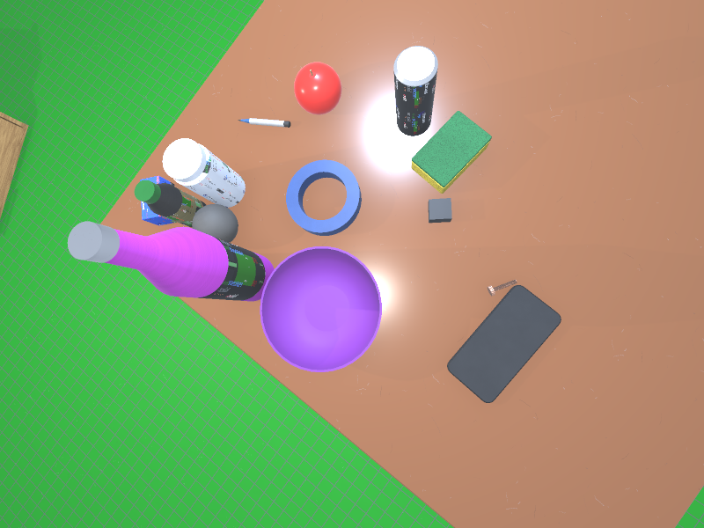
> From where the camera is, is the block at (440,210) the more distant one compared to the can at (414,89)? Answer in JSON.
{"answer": true}
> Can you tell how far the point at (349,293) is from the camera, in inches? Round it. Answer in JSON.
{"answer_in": 21}
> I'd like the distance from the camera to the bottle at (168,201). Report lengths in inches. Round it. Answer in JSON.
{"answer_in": 20}
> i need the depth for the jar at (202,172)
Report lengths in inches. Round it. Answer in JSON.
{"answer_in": 19}
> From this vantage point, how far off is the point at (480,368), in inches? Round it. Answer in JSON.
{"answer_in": 19}
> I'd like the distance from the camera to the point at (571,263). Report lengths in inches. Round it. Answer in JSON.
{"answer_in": 20}
